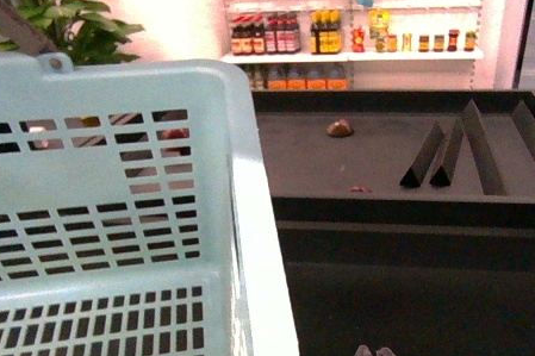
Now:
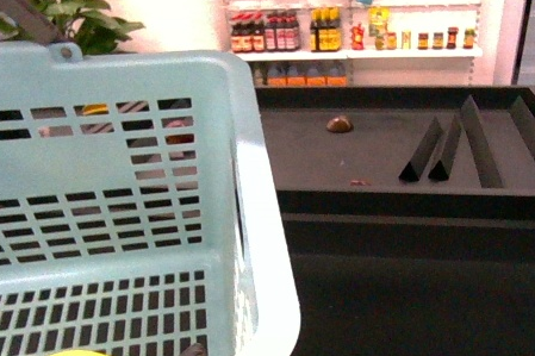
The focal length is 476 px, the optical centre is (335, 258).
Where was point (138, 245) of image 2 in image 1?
[134, 261]
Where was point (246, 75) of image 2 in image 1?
[242, 85]
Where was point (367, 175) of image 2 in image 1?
[368, 181]
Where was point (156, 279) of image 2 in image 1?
[152, 295]
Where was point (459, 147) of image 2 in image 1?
[461, 152]
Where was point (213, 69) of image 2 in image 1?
[209, 79]
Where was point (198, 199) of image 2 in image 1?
[195, 213]
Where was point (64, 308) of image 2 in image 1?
[57, 327]
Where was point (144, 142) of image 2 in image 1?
[139, 155]
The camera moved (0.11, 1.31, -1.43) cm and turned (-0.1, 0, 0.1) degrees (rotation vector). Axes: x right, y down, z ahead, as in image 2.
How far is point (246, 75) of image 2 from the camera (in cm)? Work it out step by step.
Same point in image 1: (242, 85)
Lens distortion: small
Corrected for the turn = (242, 85) rotated by (0.1, 0, -0.1) degrees = (242, 84)
Disparity in y = 84 - 75 = 9 px, too small to triangulate
Estimated depth ≈ 34.0 cm
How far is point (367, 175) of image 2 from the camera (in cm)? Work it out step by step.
Same point in image 1: (368, 181)
Lens distortion: small
Corrected for the turn = (368, 181) rotated by (0.1, 0, -0.1) degrees = (368, 180)
Disparity in y = 180 - 175 = 5 px, too small to triangulate
Estimated depth ≈ 110.1 cm
